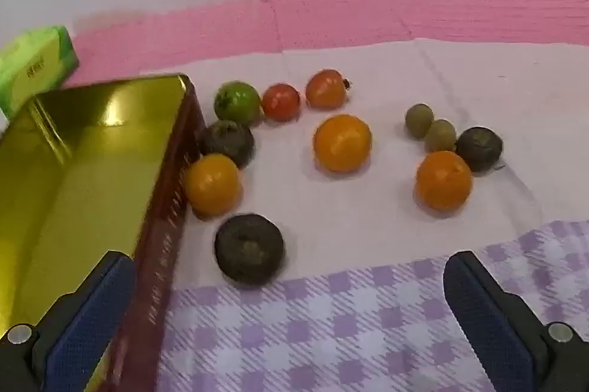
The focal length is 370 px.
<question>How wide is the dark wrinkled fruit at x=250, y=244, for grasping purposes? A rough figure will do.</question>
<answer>roughly 4 cm</answer>
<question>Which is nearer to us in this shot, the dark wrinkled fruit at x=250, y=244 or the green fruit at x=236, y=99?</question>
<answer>the dark wrinkled fruit</answer>
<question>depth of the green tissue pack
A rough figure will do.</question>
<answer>roughly 34 cm</answer>
